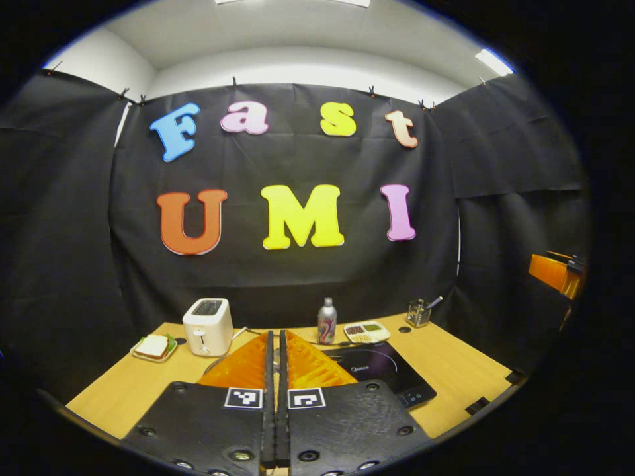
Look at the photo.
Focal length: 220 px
(1) Check: the spot at pixel [206, 143] nearer than 150 centimetres to camera?
[1] No
[2] Yes
Solution: 2
(2) is the camera less than 120 centimetres away from the spot at pixel [328, 254]
[1] No
[2] Yes
Solution: 2
(3) Camera-to-spot at pixel [146, 274] range?
[1] 69.2 centimetres
[2] 21.2 centimetres
[3] 38.3 centimetres
Solution: 1
(4) By what amount is the spot at pixel [364, 184] deeper than the spot at pixel [284, 383]?
[1] 52.6 centimetres
[2] 87.2 centimetres
[3] 31.7 centimetres
Solution: 2
